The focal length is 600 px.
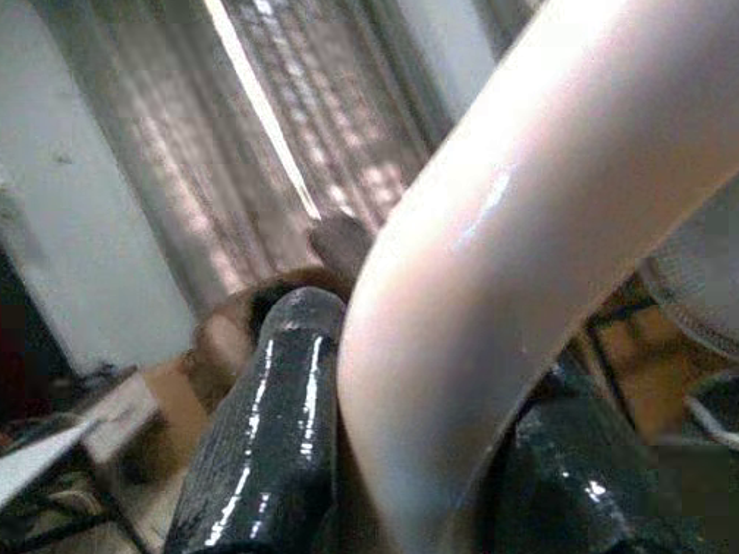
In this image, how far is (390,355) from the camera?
62 millimetres

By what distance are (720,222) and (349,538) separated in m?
0.93

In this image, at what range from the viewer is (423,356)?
61 millimetres

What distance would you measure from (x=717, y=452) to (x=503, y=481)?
1023 mm

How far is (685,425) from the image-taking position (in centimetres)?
99.7

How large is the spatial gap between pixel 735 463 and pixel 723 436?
4.1 cm

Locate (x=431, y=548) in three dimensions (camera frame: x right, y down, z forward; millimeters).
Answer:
(7, 30, 66)

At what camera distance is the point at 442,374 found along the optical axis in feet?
0.20

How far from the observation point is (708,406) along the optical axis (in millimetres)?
990

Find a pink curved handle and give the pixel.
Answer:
(544, 224)

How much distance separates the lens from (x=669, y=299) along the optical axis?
0.86m

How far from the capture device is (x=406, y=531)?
2.55 inches

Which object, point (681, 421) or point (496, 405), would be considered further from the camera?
point (681, 421)

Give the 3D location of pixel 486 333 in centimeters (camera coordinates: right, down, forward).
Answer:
(1.1, 0.6, 6.0)

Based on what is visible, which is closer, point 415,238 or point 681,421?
point 415,238

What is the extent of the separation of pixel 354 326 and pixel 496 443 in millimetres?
20

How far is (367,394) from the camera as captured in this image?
6.4 centimetres
